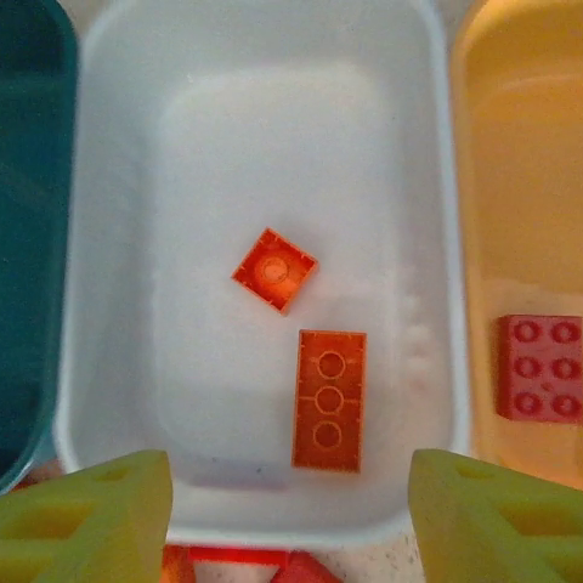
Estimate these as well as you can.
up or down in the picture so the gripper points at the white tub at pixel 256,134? Up.
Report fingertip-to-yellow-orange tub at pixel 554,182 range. 0.219 m.
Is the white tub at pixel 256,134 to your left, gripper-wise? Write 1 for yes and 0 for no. 1
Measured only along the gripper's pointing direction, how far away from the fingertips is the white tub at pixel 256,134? 0.208 m.
